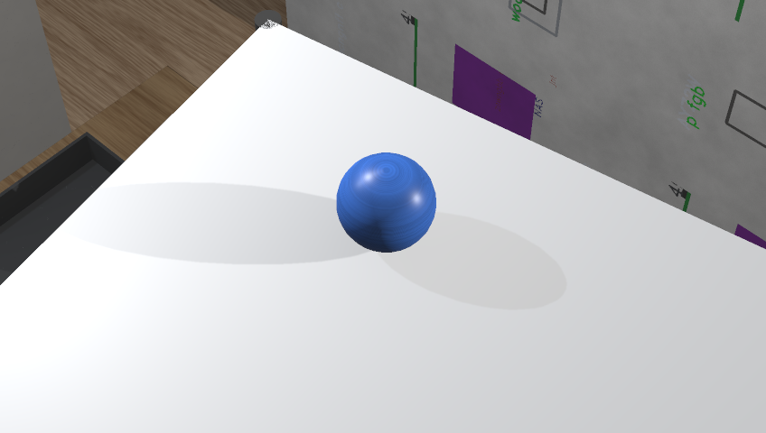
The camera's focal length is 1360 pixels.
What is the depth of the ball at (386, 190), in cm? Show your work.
True span ≈ 3.9 cm
Opposite edges: (386, 152), (386, 252)
Span in pixels = 252 - 152 = 100 px
Depth = focal length · true span / span in pixels = 1360 · 3.9 / 100 = 53.0 cm
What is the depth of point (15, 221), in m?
1.242
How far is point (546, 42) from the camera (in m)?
1.206
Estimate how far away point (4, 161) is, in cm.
165.6
